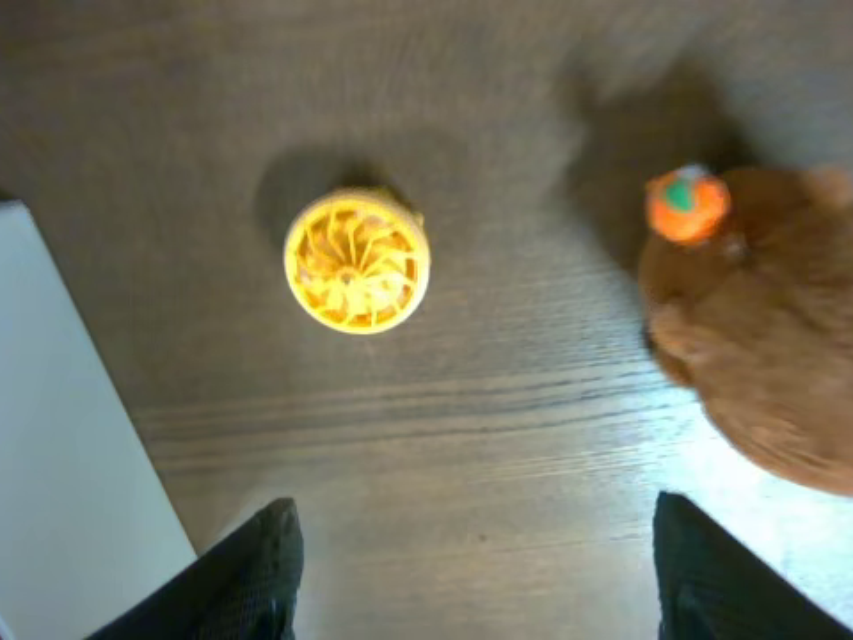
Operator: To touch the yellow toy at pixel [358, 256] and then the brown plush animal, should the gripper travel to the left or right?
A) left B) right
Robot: B) right
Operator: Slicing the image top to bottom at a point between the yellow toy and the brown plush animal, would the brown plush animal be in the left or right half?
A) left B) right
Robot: B) right
